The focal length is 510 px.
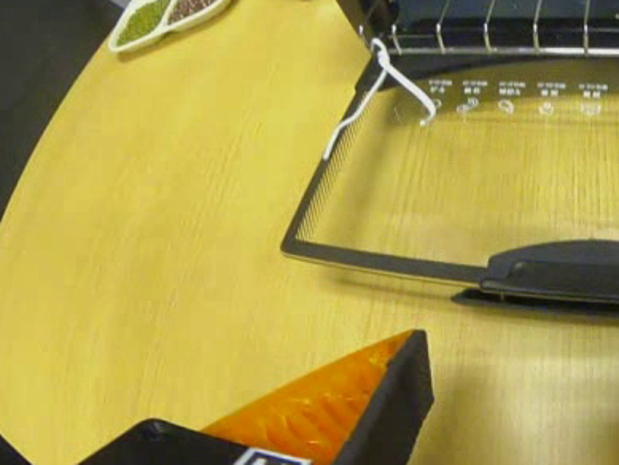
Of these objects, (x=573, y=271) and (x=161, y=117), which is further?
(x=161, y=117)

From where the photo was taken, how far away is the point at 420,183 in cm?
22.8

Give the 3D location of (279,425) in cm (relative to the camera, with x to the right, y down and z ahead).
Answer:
(-1.3, 5.2, 11.5)

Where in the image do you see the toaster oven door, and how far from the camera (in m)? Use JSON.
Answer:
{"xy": [613, 179], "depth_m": 0.184}

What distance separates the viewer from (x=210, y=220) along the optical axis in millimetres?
285

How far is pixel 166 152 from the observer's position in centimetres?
34.0

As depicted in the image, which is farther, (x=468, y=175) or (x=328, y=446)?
(x=468, y=175)

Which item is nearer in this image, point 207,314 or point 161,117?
point 207,314

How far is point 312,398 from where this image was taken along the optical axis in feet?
0.418

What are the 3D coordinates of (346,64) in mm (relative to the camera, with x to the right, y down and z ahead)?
(18, -112, 291)

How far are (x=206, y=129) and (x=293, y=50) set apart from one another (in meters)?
0.082

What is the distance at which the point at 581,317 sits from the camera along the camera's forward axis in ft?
0.559

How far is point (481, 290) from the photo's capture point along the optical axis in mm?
178

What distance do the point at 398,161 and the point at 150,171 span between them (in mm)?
185

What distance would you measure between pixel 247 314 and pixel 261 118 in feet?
0.433

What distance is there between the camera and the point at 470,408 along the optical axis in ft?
0.570

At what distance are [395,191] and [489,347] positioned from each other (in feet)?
0.302

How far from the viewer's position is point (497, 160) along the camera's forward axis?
0.215 m
